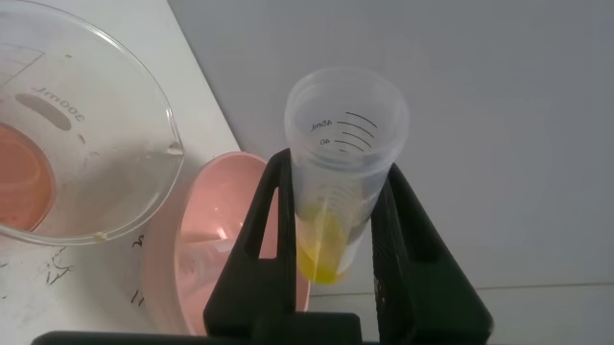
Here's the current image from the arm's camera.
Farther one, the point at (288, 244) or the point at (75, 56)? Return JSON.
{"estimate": "point at (75, 56)"}
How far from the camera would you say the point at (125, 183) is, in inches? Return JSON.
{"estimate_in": 6.0}
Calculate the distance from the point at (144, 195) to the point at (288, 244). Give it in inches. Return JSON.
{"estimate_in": 3.3}
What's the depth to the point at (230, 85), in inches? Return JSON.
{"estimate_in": 12.5}
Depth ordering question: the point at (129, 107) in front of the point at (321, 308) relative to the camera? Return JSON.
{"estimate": true}
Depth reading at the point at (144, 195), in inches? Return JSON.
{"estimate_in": 5.3}
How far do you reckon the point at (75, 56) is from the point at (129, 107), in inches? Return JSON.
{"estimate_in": 1.1}
